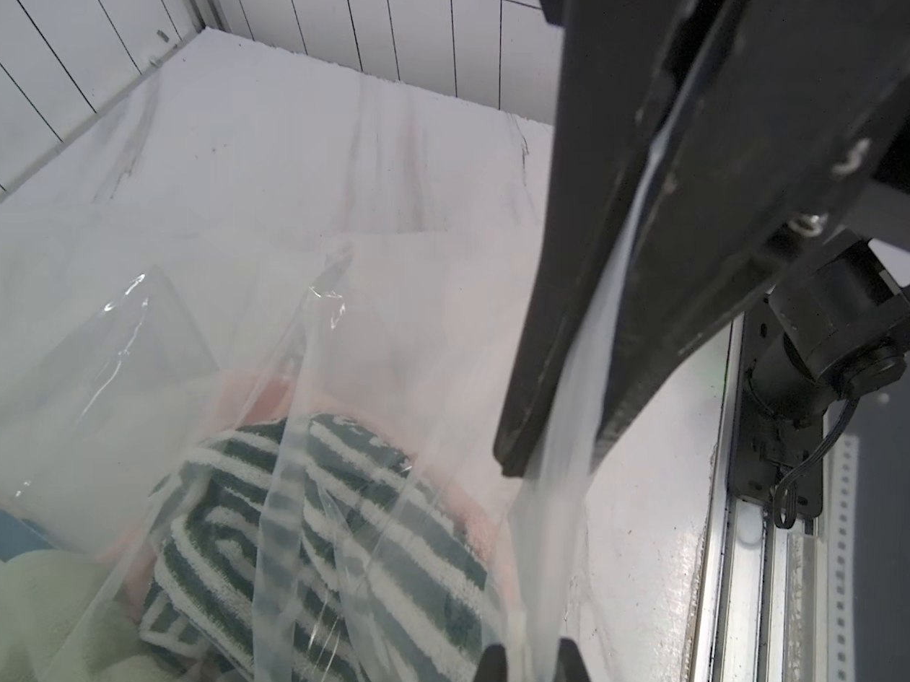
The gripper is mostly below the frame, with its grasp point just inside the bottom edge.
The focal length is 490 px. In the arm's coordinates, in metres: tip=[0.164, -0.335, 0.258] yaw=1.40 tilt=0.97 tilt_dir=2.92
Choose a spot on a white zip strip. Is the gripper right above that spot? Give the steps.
White zip strip: at (568, 416)
Spot straight below the gripper: (506, 660)
Error right in the image ~ 0.007 m
Error up in the image ~ 0.032 m
Image right, in the arm's axes = (cos(yaw), sin(yaw)) = (cos(1.40), sin(1.40)) = (0.170, 0.985)
Image up, in the arm's axes = (-sin(yaw), cos(yaw)) = (-0.985, 0.170)
Move = error right * image right + error up * image up = 0.007 * (0.170, 0.985) + 0.032 * (-0.985, 0.170) = (-0.030, 0.012) m
New position = tip + move = (0.164, -0.335) + (-0.030, 0.012) = (0.134, -0.323) m
Length of the move = sqrt((-0.030)**2 + 0.012**2) = 0.032 m
Lined up (within 0.02 m)? 0.032 >= 0.02, so no
